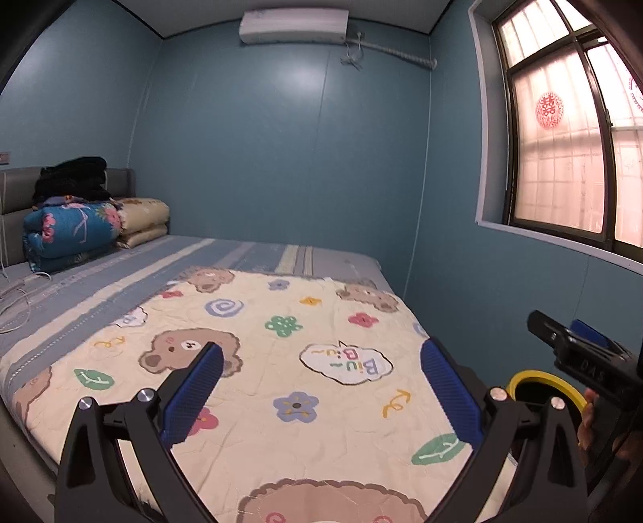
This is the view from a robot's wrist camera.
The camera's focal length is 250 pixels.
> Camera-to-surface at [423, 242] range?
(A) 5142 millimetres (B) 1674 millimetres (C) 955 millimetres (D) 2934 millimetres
B
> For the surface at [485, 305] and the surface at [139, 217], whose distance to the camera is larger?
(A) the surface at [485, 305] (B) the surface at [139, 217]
B
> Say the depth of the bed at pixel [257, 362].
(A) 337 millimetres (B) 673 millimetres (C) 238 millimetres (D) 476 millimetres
D
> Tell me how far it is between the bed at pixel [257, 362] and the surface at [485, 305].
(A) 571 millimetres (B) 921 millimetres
B
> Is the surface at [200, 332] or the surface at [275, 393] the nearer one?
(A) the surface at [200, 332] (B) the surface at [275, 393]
B
